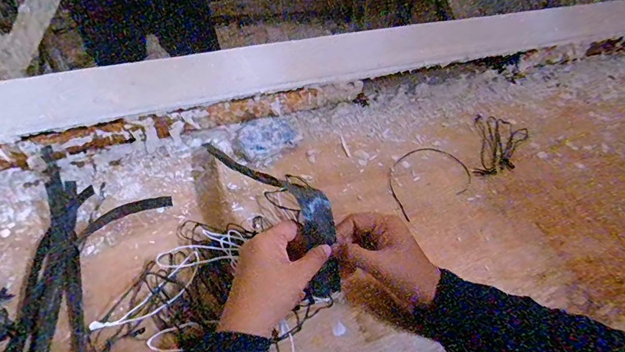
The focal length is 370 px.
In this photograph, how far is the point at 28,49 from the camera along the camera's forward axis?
119.8 cm

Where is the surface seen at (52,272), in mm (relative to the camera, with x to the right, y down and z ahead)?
(-273, 101, 387)

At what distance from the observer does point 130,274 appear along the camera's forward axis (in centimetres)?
40.3

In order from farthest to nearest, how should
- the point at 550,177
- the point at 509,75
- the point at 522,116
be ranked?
1. the point at 509,75
2. the point at 522,116
3. the point at 550,177

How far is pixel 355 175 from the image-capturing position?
20.81 inches

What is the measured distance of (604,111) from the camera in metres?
0.704

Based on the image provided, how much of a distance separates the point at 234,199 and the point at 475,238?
315 mm

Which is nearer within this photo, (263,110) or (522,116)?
(263,110)

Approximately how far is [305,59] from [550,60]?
54.4cm

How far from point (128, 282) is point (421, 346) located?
31.3cm

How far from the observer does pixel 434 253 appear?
447mm

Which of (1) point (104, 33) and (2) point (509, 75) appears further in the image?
(1) point (104, 33)

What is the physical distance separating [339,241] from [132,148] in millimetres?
344

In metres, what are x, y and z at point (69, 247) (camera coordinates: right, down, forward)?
(-0.271, 0.080, 0.411)

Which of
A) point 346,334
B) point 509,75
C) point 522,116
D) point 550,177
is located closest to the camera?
point 346,334

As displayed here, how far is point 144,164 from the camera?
1.683 ft

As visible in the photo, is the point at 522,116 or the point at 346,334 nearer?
the point at 346,334

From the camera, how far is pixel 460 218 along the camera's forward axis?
48.9 cm

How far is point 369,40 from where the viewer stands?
0.667 meters

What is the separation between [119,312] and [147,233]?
0.099 m

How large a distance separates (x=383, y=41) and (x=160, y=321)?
0.575m

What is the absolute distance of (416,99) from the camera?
0.664 meters

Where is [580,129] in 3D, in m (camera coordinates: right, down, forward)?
(0.481, -0.084, 0.659)
